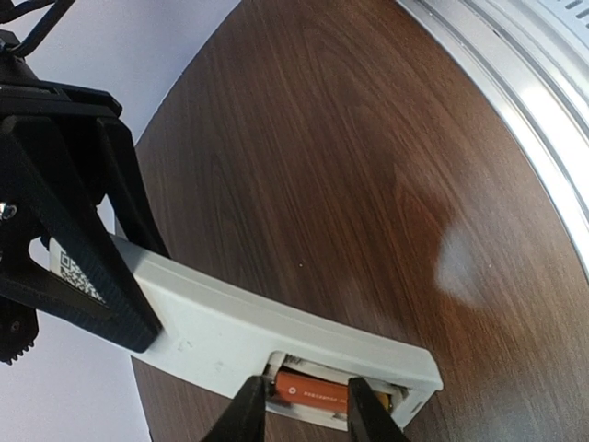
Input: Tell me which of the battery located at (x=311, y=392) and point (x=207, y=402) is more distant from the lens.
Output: point (x=207, y=402)
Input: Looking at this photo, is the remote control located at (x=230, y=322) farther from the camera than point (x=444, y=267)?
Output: no
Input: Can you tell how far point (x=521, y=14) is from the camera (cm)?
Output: 15.1 cm
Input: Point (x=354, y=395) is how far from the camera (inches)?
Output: 3.1 in
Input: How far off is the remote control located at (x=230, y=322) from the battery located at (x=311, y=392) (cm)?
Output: 3.5 cm
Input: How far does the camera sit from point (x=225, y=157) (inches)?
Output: 14.1 in
